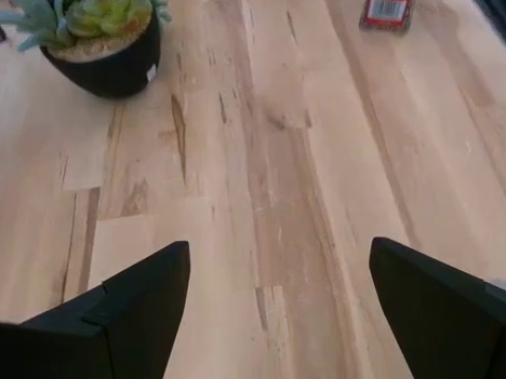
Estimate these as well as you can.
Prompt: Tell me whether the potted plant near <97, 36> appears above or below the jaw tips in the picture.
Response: above

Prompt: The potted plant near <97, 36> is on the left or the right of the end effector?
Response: left

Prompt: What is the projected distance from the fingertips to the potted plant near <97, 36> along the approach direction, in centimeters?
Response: 20 cm

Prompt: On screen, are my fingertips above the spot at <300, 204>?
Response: no

